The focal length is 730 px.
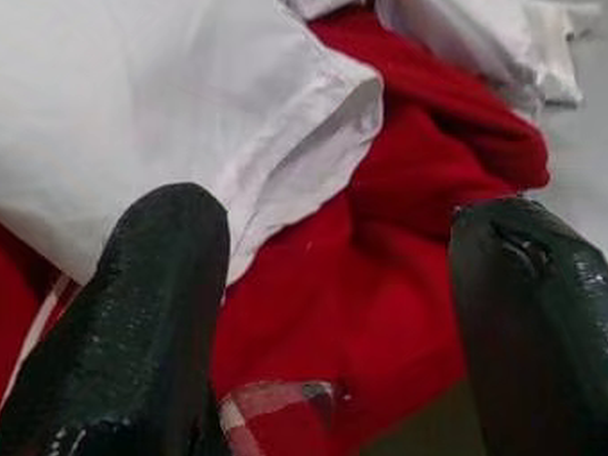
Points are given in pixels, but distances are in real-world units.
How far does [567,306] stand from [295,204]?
180 millimetres

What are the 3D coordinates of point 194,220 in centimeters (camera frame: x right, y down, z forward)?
(-1.3, -0.1, 8.7)

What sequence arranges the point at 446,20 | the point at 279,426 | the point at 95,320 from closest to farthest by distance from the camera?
the point at 95,320 < the point at 279,426 < the point at 446,20

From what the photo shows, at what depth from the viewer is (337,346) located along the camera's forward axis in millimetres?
247

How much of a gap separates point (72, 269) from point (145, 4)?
0.385 ft

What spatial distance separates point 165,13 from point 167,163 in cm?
7.3

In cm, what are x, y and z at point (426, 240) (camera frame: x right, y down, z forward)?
(4.7, 0.5, 28.2)

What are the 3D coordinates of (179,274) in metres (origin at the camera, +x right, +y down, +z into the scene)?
(-0.013, 0.005, 0.075)

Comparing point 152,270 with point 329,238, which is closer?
point 152,270

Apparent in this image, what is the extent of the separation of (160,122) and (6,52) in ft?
0.174

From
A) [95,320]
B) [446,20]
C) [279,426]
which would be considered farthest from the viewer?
[446,20]

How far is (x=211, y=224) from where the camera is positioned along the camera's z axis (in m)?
0.093

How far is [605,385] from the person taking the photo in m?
0.063

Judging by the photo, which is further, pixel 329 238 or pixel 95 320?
pixel 329 238

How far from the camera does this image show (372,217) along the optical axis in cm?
29.0

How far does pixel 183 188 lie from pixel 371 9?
28.8cm

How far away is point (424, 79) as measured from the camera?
32.7cm

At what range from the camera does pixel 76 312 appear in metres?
0.069

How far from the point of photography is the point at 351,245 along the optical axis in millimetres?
278

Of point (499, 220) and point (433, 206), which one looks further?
point (433, 206)

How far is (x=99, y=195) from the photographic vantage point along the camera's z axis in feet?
0.649

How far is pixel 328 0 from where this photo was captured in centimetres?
33.5

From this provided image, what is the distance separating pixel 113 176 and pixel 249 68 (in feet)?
0.259
